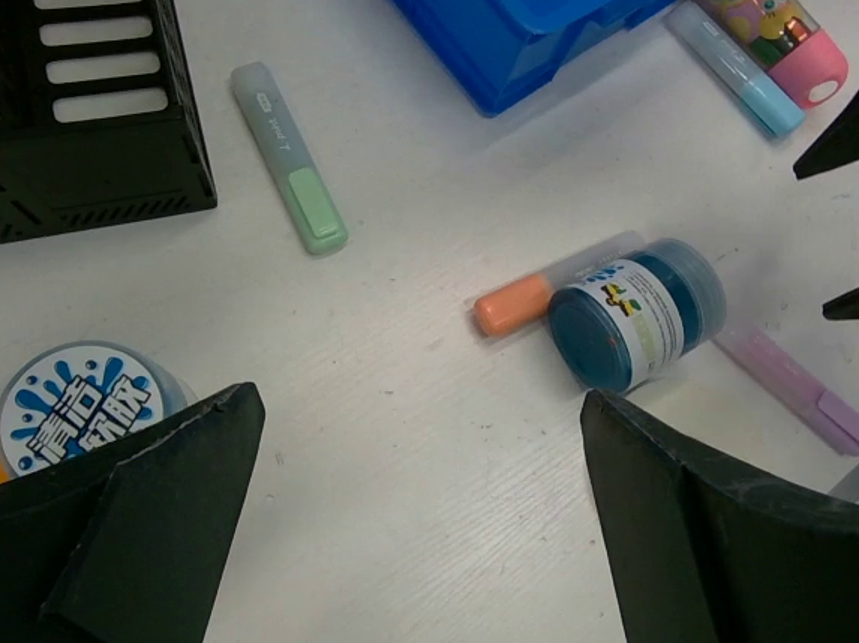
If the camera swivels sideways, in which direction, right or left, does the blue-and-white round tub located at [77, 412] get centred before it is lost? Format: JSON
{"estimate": "left"}

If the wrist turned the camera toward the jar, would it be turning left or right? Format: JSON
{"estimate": "right"}

